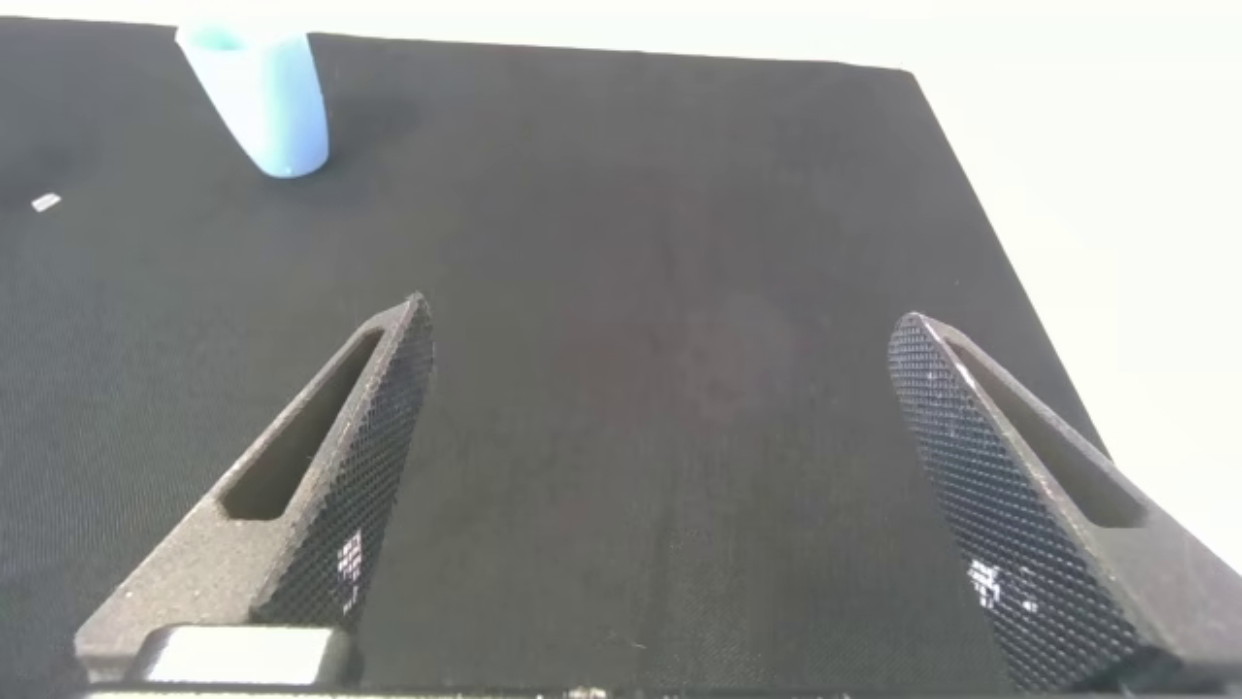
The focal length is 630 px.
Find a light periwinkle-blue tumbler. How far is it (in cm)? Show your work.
Pixel: (253, 66)
Opposite edges: (222, 113), (313, 62)
Span in pixels = √((313 - 222)² + (113 - 62)²) = 104 px
True span ≈ 7.2 cm
Distance = focal length × true span / span in pixels = 630 × 7.2 / 104 = 43.6 cm
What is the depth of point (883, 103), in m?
0.583
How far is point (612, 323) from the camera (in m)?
0.392
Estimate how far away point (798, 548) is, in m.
0.304
